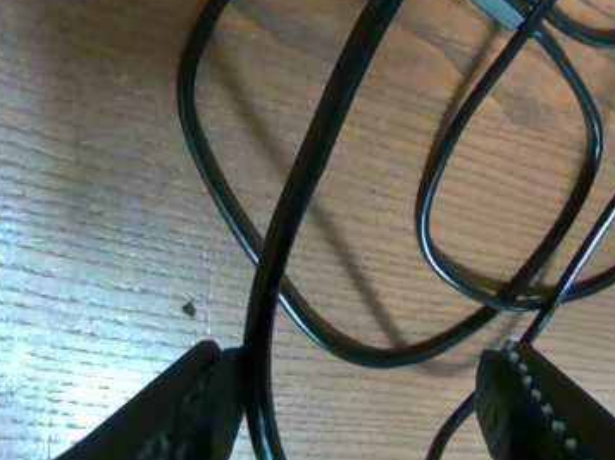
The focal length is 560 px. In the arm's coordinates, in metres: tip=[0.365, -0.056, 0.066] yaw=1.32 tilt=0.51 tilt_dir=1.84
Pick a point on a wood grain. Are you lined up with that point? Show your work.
Wood grain: at (23, 245)
Spot straight below the gripper: (249, 244)
Error right in the picture ≈ -0.055 m
Error up in the picture ≈ 0.006 m
Picture right, in the arm's axes = (cos(yaw), sin(yaw)) = (cos(1.32), sin(1.32)) = (0.248, 0.969)
Picture up, in the arm's axes = (-sin(yaw), cos(yaw)) = (-0.969, 0.248)
Move = error right × picture right + error up × picture up = -0.055 × (0.248, 0.969) + 0.006 × (-0.969, 0.248) = (-0.019, -0.052) m
New position = tip + move = (0.365, -0.056) + (-0.019, -0.052) = (0.346, -0.108) m
Distance to move = √((-0.019)² + (-0.052)²) = 0.055 m
Lined up (within 0.02 m)? 0.055 ≥ 0.02, so no
